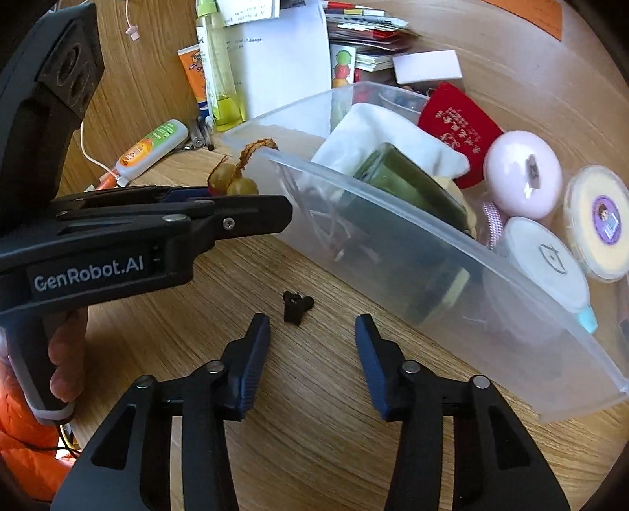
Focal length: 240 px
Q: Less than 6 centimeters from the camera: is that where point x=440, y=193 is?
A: no
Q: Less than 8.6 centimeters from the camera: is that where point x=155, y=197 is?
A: no
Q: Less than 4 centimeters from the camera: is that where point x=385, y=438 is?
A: no
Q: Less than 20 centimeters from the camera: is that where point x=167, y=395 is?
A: yes
